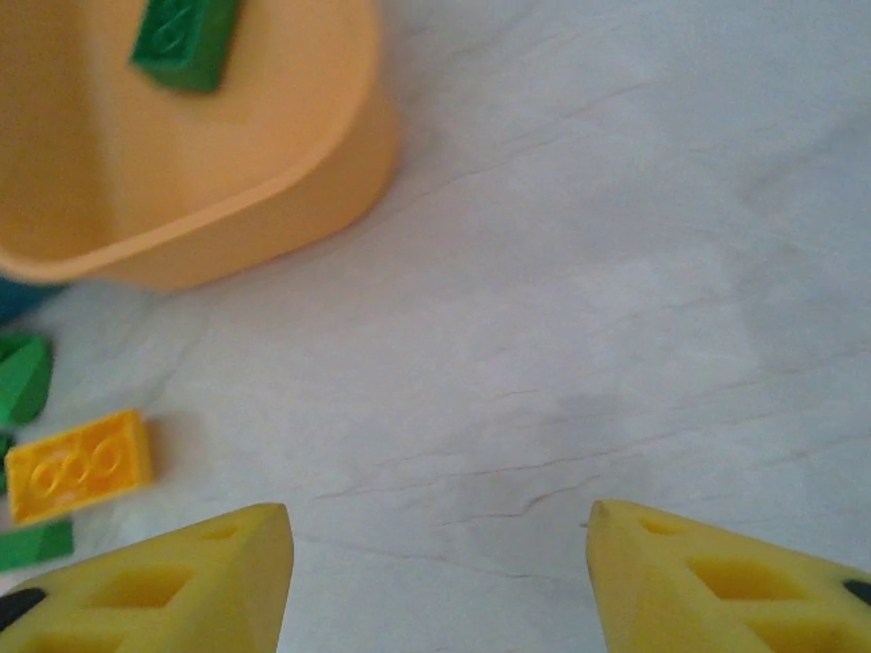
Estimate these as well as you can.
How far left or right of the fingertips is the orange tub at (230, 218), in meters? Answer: 0.063 meters left
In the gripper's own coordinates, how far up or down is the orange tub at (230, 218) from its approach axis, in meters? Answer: 0.030 meters up
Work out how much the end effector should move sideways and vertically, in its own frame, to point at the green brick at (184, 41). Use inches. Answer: 4.3 inches left / 3.3 inches up
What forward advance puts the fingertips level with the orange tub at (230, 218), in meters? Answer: 0.094 meters
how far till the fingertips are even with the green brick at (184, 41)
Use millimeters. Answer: 196 millimeters
